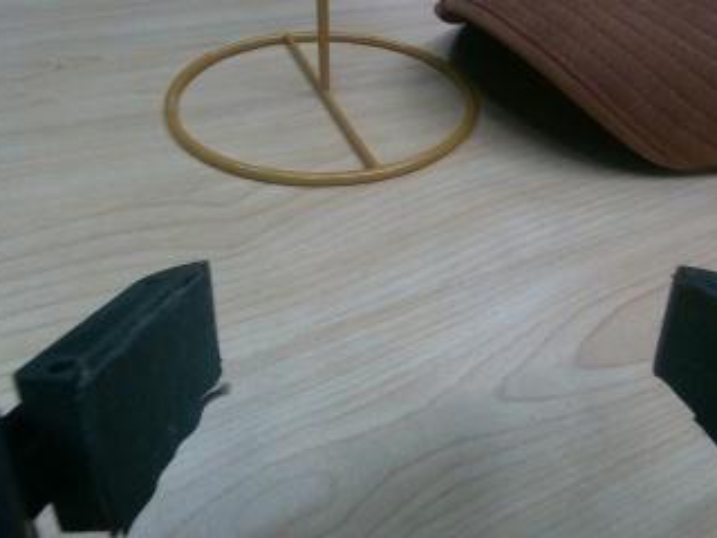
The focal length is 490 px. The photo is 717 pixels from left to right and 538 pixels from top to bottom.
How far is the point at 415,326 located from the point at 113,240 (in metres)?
0.116

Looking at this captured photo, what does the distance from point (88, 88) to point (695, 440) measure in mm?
311

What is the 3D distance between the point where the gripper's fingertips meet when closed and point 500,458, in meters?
0.050

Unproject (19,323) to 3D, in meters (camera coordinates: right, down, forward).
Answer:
(-0.106, 0.017, 0.159)

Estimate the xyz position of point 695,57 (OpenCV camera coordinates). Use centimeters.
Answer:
(14.2, -8.9, 19.4)

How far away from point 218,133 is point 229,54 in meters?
0.088

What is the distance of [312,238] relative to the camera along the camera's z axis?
7.34 inches

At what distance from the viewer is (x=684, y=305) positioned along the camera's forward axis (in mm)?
82

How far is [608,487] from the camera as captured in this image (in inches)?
4.76

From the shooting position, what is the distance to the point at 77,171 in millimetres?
215

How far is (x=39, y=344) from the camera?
0.154 meters

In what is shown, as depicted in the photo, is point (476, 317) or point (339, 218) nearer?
point (476, 317)

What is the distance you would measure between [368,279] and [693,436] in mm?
109

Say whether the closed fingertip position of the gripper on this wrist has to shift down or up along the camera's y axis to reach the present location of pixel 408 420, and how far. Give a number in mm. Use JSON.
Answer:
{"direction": "down", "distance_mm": 35}

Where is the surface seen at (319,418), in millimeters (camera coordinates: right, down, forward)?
(-11, 41, 136)

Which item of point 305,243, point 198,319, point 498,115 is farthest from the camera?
point 498,115

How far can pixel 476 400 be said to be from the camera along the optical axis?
0.139 m

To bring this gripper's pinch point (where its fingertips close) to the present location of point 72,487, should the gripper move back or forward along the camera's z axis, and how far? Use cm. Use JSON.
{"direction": "back", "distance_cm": 4.8}

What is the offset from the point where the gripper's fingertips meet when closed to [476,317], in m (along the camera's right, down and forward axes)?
(0.022, 0.009, 0.048)

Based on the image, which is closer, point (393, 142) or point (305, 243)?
point (305, 243)

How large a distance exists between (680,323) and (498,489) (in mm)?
64

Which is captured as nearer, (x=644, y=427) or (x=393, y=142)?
(x=644, y=427)

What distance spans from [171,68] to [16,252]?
15.1 cm

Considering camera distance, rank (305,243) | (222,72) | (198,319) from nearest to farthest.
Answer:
(198,319)
(305,243)
(222,72)

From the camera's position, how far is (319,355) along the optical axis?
0.494ft

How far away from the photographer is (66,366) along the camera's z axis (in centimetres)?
6.4

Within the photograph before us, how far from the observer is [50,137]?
0.233 meters
